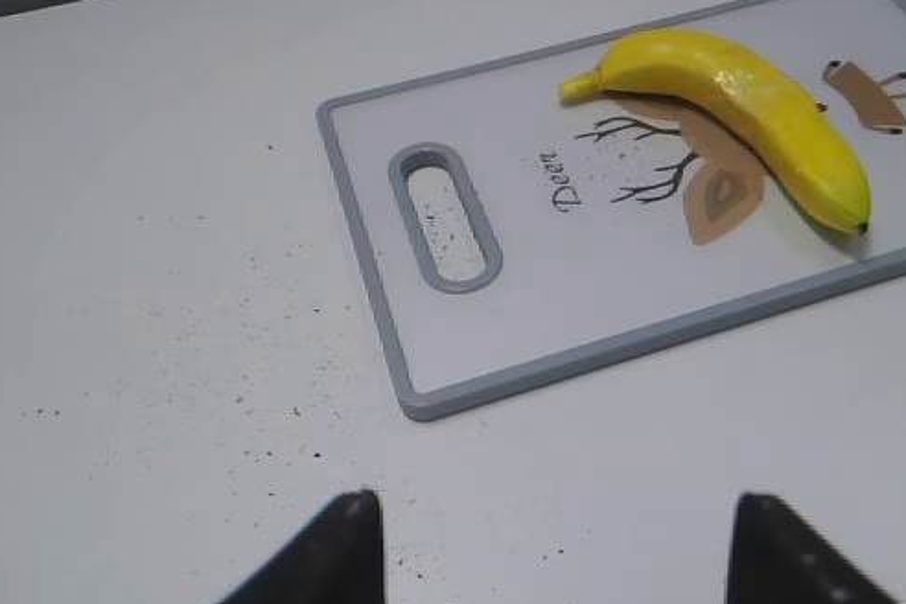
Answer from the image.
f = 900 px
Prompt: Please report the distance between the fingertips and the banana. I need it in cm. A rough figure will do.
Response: 40 cm

